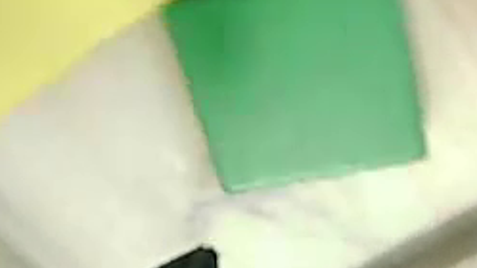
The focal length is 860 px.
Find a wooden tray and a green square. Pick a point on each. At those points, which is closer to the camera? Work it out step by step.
Wooden tray: pixel (90, 186), depth ≈ 15.7 cm
Green square: pixel (295, 56), depth ≈ 13.1 cm
Depths: 13.1 < 15.7
Closer: green square
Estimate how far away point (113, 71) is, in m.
0.14
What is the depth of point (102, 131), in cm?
15.1
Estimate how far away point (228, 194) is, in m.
0.16
